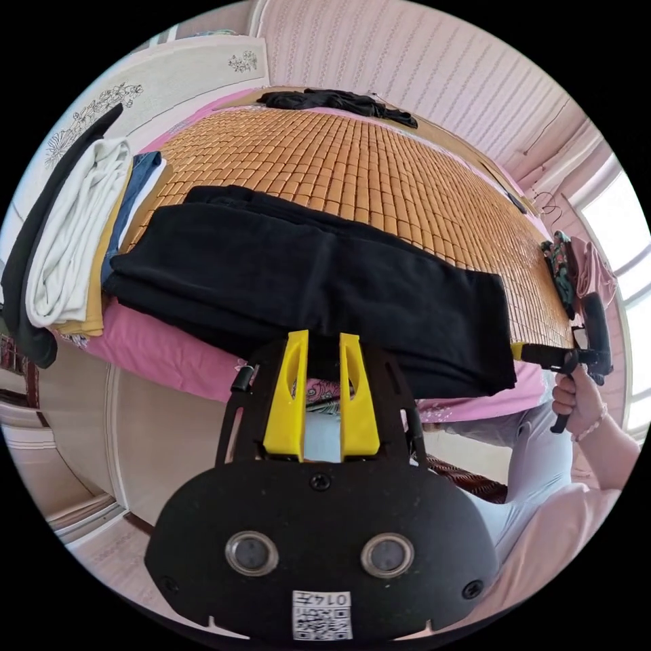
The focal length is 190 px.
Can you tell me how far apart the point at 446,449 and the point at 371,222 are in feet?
3.624

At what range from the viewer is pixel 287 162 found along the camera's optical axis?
11.99 inches

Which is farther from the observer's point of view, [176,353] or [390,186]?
[390,186]

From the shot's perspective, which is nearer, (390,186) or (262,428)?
(262,428)

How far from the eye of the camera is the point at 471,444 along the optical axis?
0.841m

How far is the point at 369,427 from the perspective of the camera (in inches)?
2.66

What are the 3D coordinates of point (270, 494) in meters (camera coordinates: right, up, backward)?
(-0.016, -0.046, -0.042)

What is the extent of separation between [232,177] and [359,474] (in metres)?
0.454

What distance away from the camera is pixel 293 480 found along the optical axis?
0.150ft

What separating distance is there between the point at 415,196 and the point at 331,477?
504 millimetres

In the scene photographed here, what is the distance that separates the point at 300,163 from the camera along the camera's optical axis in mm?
306

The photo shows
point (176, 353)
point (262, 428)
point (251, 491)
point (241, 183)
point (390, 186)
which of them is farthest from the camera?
point (390, 186)

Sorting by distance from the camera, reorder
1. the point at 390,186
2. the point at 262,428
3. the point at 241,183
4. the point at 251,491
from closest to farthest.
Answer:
the point at 251,491 → the point at 262,428 → the point at 241,183 → the point at 390,186

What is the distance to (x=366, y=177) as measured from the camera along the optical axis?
1.072ft

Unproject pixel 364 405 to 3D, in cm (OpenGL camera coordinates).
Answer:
(1.5, -3.0, -7.6)

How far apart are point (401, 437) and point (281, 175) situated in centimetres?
42.2

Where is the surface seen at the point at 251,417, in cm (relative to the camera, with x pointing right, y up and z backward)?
(-3.1, -3.4, -6.9)

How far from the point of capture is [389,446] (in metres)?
0.060

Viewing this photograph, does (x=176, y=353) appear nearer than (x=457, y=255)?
Yes

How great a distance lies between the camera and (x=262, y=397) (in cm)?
7.8

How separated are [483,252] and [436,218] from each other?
0.145 meters

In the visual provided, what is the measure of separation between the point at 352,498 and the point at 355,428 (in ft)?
0.092

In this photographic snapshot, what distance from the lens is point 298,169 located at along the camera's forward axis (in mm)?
298
